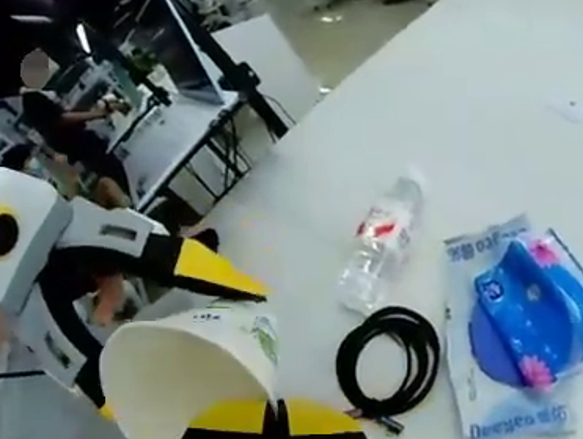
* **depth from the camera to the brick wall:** not found
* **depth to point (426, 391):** 25.4 centimeters
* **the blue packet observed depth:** 22.8 centimeters
